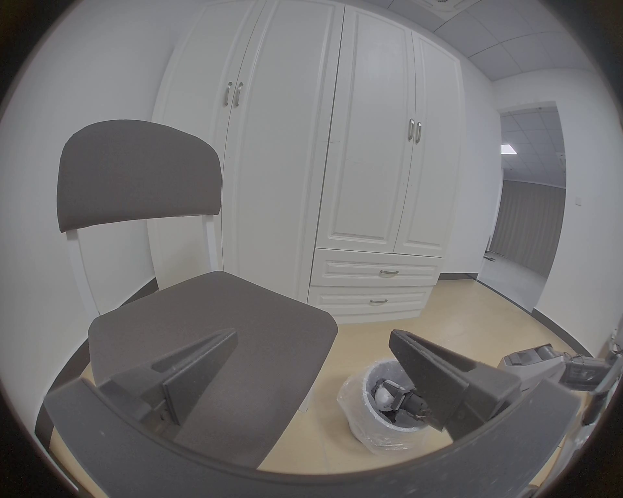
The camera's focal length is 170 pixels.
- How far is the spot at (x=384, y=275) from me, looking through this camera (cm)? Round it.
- 81 cm
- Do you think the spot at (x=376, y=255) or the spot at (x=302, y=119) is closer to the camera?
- The spot at (x=302, y=119)
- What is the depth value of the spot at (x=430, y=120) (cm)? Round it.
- 59 cm
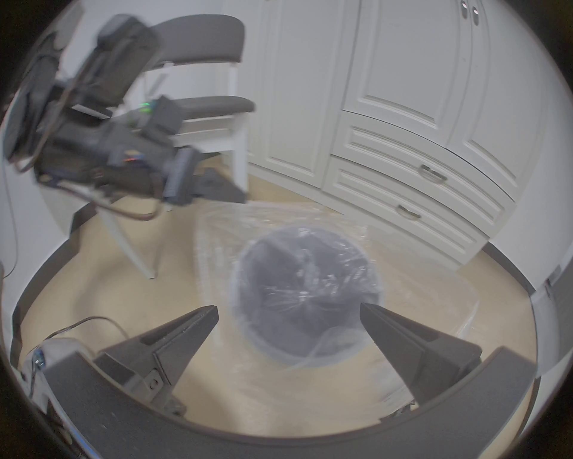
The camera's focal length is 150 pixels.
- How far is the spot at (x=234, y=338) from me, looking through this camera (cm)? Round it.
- 33 cm
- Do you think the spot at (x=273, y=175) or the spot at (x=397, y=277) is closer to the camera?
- The spot at (x=397, y=277)
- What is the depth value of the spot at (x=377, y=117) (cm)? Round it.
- 42 cm
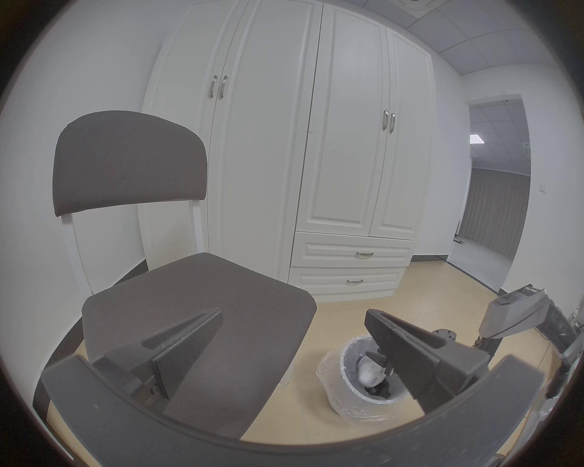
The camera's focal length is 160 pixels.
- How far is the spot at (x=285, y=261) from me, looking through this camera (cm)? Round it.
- 77 cm
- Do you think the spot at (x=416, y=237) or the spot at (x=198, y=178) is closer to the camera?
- The spot at (x=198, y=178)
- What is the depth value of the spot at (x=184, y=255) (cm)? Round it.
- 69 cm
